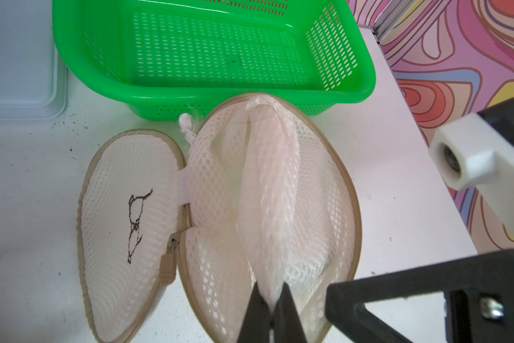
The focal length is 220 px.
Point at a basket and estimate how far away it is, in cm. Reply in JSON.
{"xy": [170, 46], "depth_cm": 32.5}
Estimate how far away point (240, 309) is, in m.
0.10
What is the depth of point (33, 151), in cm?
22.5
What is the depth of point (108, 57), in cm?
24.9
